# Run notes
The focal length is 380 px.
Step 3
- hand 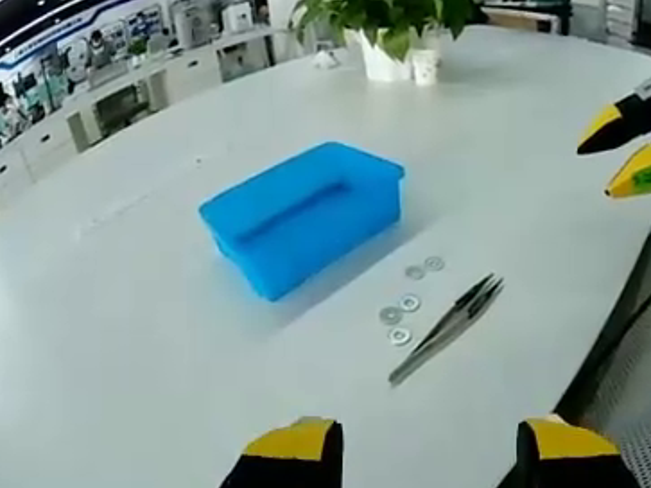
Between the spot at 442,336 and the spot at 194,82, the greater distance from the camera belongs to the spot at 194,82.
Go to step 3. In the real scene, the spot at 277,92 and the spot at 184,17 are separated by 114 in, point to point.
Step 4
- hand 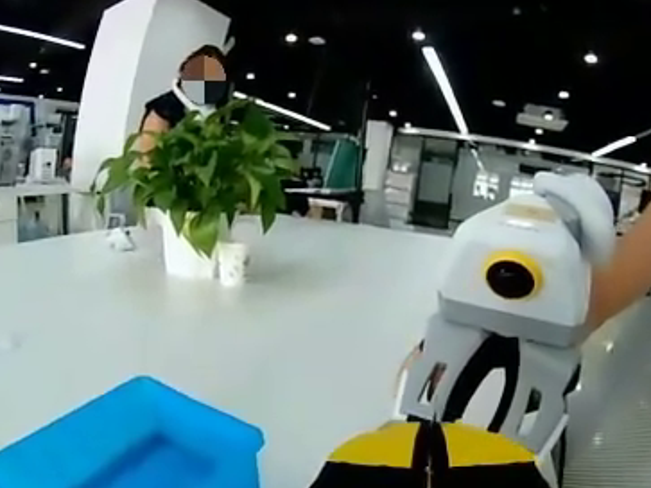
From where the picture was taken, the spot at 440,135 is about 183 in away.
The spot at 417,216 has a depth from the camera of 190 in.
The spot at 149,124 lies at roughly 58 in from the camera.
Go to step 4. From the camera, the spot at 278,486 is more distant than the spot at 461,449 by 6 in.
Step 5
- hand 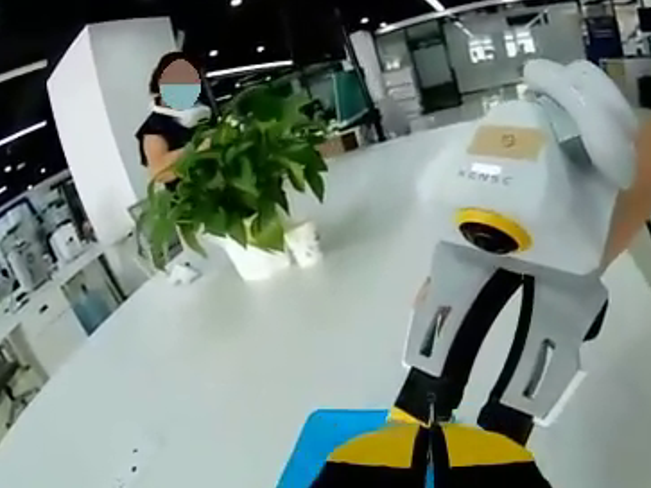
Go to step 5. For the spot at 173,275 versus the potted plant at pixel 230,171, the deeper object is the spot at 173,275.
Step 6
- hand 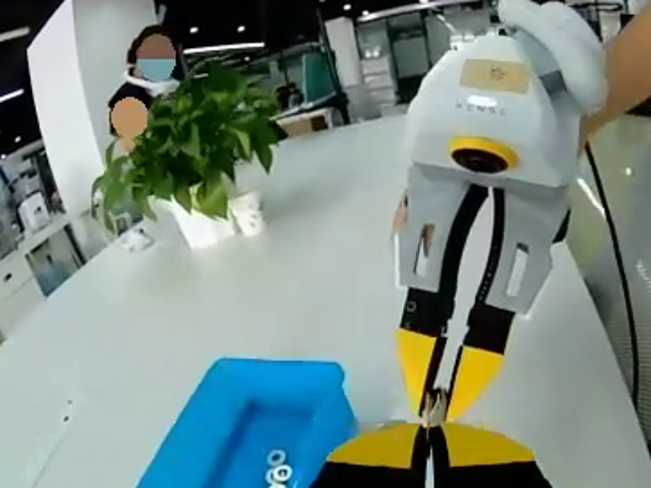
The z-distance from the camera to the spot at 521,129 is 4 in.
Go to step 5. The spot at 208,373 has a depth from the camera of 20 in.
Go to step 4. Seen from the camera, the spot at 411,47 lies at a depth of 149 in.
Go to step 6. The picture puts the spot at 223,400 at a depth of 12 in.
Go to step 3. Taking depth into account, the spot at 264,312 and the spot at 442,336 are 6 in apart.
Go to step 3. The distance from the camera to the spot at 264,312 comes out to 12 in.
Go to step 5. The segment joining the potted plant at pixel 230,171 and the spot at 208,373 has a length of 12 in.
